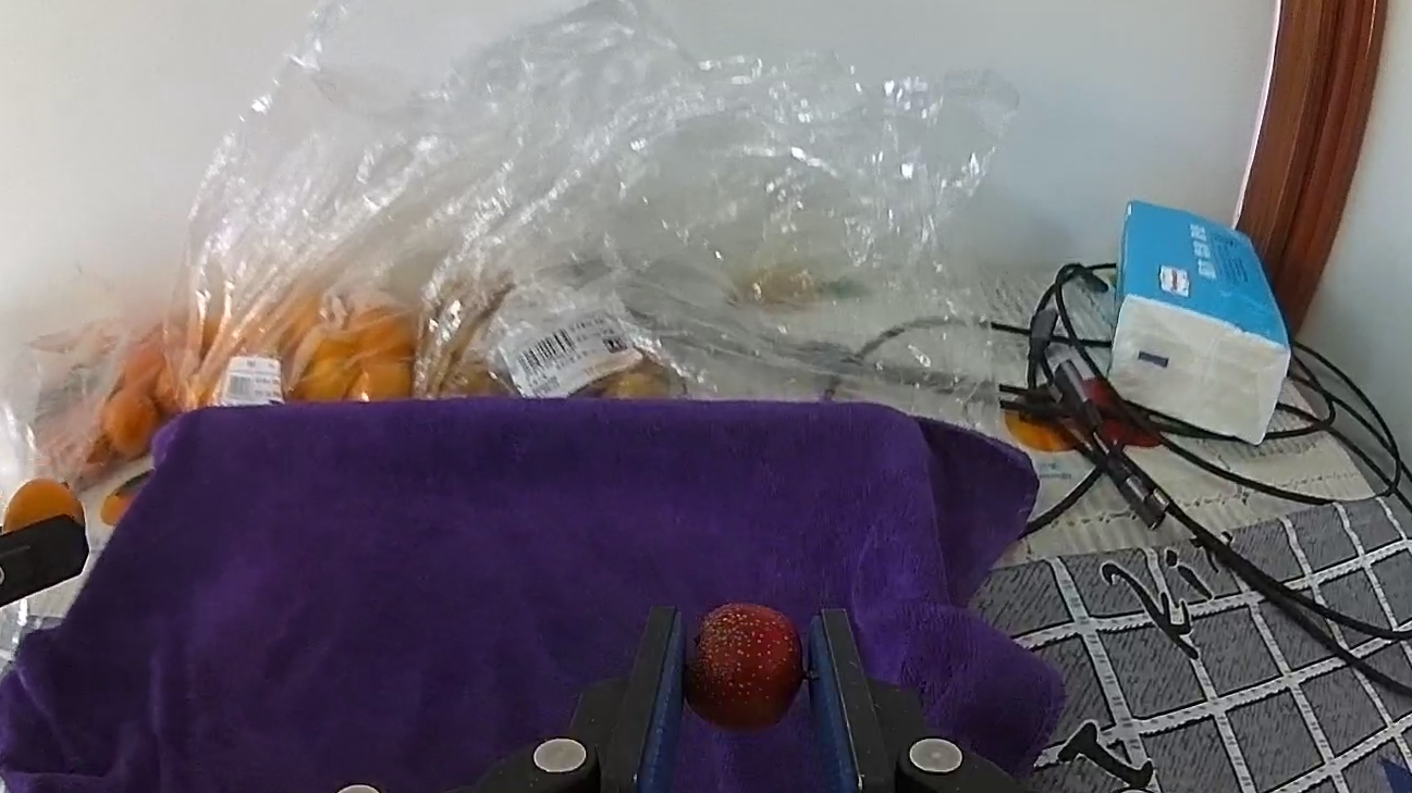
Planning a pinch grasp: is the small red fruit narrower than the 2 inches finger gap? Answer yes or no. Yes
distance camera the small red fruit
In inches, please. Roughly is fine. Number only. 4
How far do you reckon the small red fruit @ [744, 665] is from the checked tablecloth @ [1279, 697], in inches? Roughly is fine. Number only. 8
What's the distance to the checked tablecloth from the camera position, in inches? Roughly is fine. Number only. 7
